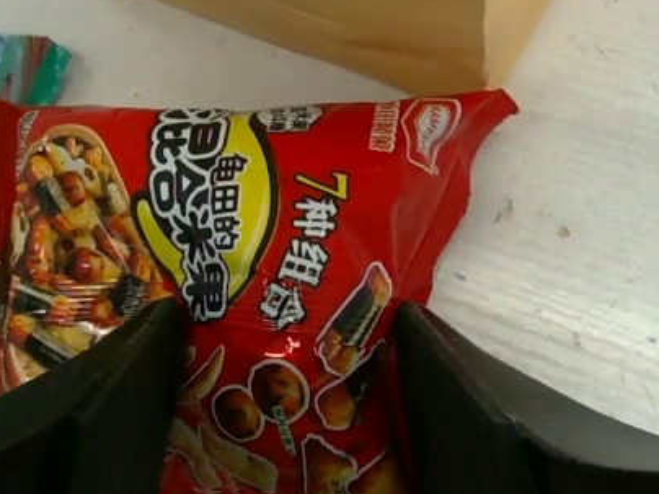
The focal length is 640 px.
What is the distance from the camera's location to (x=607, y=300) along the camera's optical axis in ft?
0.50

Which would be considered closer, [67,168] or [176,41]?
[67,168]

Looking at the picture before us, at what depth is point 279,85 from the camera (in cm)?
18.2

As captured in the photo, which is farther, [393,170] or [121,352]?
[393,170]

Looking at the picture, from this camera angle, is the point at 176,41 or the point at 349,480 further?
the point at 176,41

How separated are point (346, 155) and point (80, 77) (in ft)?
0.36

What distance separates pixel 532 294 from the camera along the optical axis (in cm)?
15.7

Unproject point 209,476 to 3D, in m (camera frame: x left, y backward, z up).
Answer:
(0.026, -0.135, -0.049)

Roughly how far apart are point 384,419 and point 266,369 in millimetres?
25

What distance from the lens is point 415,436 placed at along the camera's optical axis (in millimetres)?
130

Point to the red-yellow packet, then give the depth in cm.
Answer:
[232, 214], 13.2 cm

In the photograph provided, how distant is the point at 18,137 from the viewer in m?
0.15

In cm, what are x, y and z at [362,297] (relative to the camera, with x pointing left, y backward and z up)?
(-0.6, -12.6, -1.0)

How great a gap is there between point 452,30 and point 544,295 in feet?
0.22

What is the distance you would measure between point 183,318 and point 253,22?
0.09 metres

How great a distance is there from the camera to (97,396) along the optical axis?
88 millimetres

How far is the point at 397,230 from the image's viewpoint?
129 mm

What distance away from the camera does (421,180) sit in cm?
13.1
